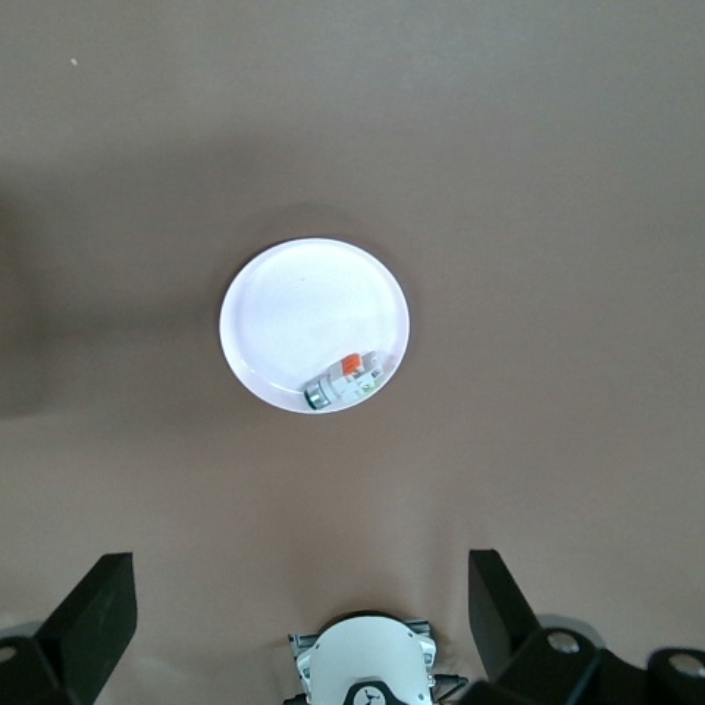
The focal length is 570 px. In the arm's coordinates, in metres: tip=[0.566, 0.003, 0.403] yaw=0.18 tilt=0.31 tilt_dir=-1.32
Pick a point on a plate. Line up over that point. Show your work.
Plate: pixel (315, 301)
Going straight down, the gripper lands at: (313, 242)
Offset right in the image ≈ 0.000 m
Offset up in the image ≈ -0.061 m
Image right, in the arm's axes = (cos(yaw), sin(yaw)) = (cos(0.18), sin(0.18)) = (0.984, 0.179)
Image up, in the arm's axes = (-sin(yaw), cos(yaw)) = (-0.179, 0.984)
Move = offset right × image right + offset up × image up = 0.000 × (0.984, 0.179) + (-0.061) × (-0.179, 0.984) = (0.011, -0.060) m
Target = tip + move = (0.566, 0.003) + (0.011, -0.060) = (0.577, -0.057) m
Length of the move = √(0.011² + (-0.060)²) = 0.061 m
Already lined up (within 0.02 m)? 0.061 ≥ 0.02, so no
